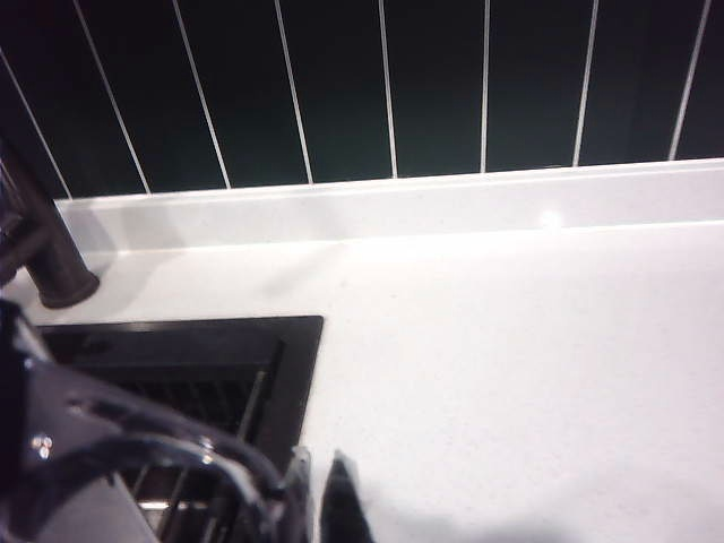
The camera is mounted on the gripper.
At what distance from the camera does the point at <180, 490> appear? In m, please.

0.30 meters

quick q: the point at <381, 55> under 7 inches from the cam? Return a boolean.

False

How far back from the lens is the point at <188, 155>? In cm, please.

46 centimeters

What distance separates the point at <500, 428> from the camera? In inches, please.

12 inches

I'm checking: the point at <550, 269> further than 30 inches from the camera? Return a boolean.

False

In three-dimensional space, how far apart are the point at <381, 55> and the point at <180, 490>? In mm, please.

333 millimeters

